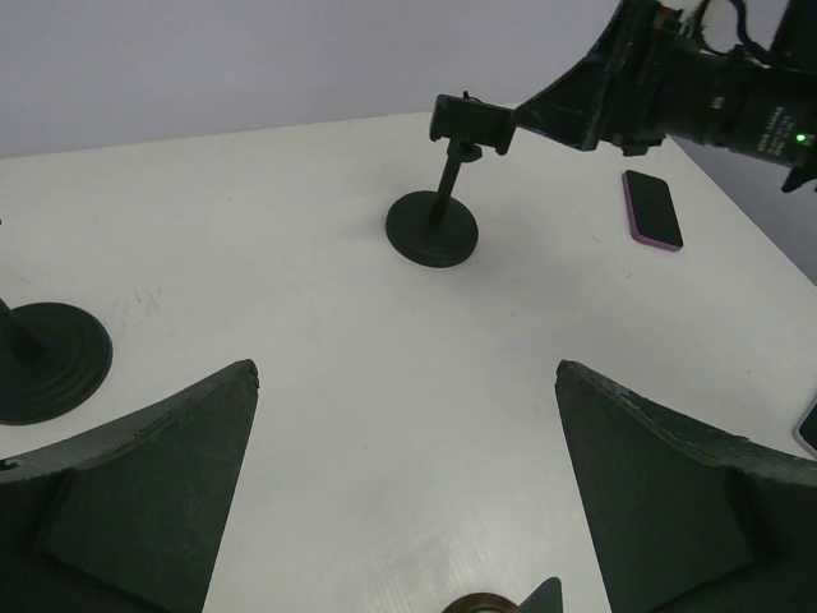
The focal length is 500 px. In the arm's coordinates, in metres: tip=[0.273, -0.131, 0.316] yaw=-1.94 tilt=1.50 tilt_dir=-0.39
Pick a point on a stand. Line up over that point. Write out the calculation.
Stand: pixel (55, 345)
Where the gripper would land: (334, 554)
Gap right in the image ~ -0.251 m
Gap up in the image ~ 0.150 m
Image right, in the arm's axes = (cos(yaw), sin(yaw)) = (cos(-1.94), sin(-1.94)) = (-0.361, -0.933)
Image up, in the arm's axes = (-sin(yaw), cos(yaw)) = (0.933, -0.361)
Move = gap right * image right + gap up * image up = -0.251 * (-0.361, -0.933) + 0.150 * (0.933, -0.361) = (0.231, 0.180) m
Target = tip + move = (0.273, -0.131) + (0.231, 0.180) = (0.504, 0.049) m
Length of the move = sqrt(0.231**2 + 0.180**2) = 0.293 m
Lined up before the move (within 0.02 m)? 0.293 >= 0.02, so no
